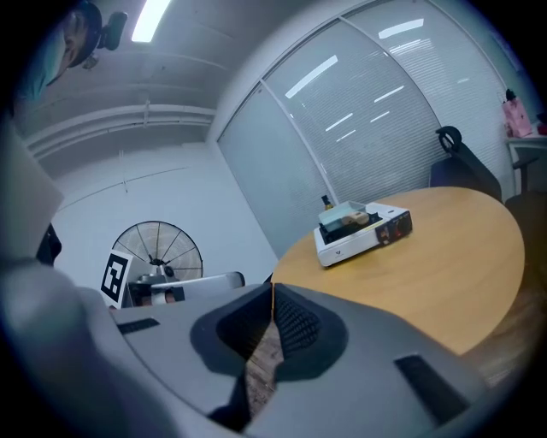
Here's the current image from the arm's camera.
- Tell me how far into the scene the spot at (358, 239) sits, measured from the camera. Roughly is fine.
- 14 inches.
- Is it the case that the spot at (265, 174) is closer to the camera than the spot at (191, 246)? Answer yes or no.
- No.
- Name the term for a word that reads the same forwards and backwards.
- A palindrome
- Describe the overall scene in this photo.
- A wide, tilted view shows an office-like room with white walls, glass partitions with blinds, and bright ceiling lights. A rounded wooden-topped table holds an open white box with some items in it, and a dark office chair stands behind it. A grey gripper with black fingers fills the bottom of the view, and a round dish-like object with dark ribs is against the wall on the left.
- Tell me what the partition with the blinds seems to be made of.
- It seems to be made of glass panels set in a pale frame.
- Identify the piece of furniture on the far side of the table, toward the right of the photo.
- It is a black office chair.
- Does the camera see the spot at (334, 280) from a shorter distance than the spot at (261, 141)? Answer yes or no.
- Yes.
